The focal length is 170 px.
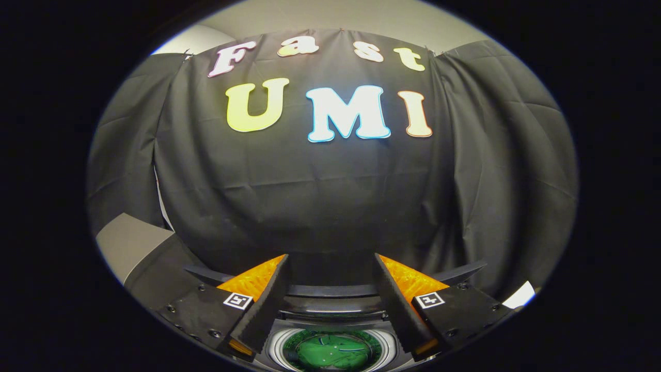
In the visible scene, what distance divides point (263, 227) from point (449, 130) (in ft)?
3.648

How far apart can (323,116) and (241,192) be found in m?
0.543

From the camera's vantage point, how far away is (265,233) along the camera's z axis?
0.768 meters

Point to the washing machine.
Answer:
(274, 351)

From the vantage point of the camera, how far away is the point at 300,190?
0.734 metres

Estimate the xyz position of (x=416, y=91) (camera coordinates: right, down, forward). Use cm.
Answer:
(44.5, -63.2, 67.7)

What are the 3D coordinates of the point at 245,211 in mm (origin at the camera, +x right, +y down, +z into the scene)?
(-431, 102, 734)

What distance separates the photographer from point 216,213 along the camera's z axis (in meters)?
0.716

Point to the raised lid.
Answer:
(454, 273)

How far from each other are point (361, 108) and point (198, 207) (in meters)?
0.989

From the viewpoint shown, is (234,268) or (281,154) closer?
(281,154)

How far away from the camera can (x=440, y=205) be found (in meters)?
0.786

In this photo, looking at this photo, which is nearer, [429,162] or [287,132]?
[287,132]

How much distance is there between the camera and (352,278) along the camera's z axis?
0.879 metres

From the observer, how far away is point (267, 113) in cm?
65.7

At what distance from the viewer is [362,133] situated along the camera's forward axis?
69.3 cm

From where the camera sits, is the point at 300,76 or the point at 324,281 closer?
the point at 300,76

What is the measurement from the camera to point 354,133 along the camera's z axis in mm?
695

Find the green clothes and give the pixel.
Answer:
(330,352)

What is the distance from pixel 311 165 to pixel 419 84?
802 mm
